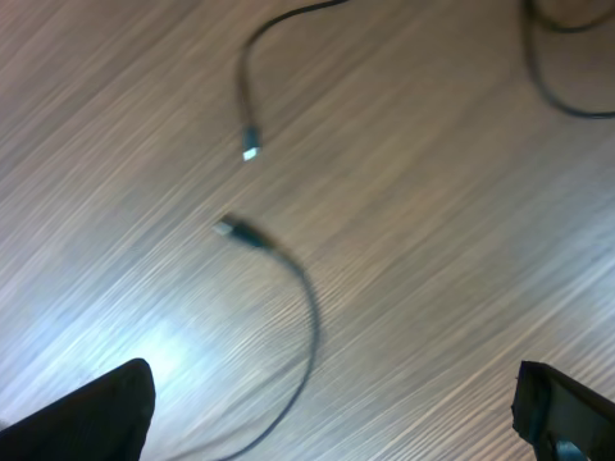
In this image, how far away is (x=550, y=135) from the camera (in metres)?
0.32

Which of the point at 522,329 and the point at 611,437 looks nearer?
the point at 611,437

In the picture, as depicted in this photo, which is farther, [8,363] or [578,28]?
[8,363]

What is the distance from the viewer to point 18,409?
404 mm

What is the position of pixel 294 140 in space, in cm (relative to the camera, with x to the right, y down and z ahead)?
(-1.0, -7.4, 34.4)

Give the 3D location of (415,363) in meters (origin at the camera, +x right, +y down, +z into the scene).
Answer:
(0.094, 0.114, 0.352)

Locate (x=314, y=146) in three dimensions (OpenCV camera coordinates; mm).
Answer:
(6, -69, 343)

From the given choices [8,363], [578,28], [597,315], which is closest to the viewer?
[578,28]

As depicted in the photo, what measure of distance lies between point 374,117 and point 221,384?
0.878 feet

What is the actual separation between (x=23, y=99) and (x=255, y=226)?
0.22 m

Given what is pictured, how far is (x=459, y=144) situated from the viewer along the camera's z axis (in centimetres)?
32.8

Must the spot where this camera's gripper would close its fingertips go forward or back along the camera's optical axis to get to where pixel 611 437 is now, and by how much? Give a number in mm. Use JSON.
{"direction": "back", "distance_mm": 33}

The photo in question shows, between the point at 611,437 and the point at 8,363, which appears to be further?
the point at 8,363

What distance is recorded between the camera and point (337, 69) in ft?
1.09

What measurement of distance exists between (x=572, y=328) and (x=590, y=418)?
0.32 m

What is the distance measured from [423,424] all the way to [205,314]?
0.703 ft

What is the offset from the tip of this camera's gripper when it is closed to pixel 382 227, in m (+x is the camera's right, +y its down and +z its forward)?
(0.055, -0.037, 0.248)

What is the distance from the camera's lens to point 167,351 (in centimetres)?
37.9

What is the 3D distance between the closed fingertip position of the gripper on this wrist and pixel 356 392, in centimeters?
29.0

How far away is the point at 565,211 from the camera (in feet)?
1.06

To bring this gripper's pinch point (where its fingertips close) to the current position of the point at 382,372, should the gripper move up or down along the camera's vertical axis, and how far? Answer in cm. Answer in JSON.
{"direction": "down", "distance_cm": 8.8}

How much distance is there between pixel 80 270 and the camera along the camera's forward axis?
381 mm

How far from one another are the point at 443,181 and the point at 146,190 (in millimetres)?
250

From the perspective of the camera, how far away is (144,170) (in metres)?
0.36

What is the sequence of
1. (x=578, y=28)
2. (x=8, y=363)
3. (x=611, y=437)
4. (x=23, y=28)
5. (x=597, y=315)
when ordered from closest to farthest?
(x=611, y=437), (x=578, y=28), (x=597, y=315), (x=23, y=28), (x=8, y=363)

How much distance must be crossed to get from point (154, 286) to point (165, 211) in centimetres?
6.6

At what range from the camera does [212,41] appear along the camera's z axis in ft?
1.13
